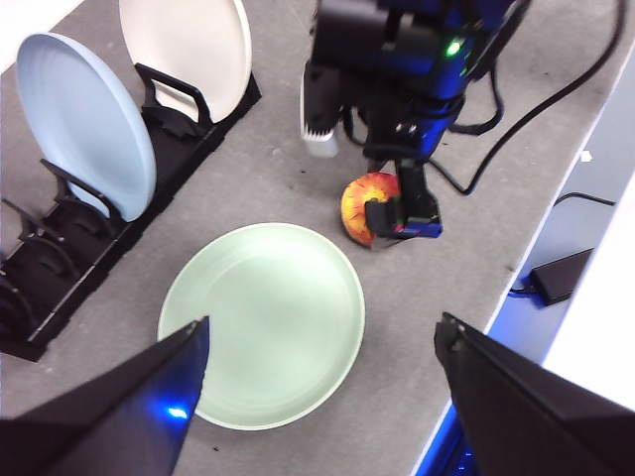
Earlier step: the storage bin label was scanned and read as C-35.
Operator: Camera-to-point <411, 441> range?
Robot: roughly 0.386 m
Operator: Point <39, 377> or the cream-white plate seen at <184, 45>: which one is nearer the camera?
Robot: point <39, 377>
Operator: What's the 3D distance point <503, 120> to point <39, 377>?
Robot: roughly 0.571 m
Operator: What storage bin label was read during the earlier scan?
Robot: Label C-35
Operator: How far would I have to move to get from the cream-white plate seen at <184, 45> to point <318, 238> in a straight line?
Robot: roughly 0.291 m
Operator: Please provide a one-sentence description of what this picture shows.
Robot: A robotic arm holds a piece of fruit above a grey surface, beside a pale green plate and a black rack holding further plates, with the dark fingers of a gripper visible in the foreground.
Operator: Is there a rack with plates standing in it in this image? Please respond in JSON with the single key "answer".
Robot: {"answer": "yes"}
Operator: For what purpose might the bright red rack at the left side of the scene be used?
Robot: The rack is black rather than red, and it is being used to hold plates upright.
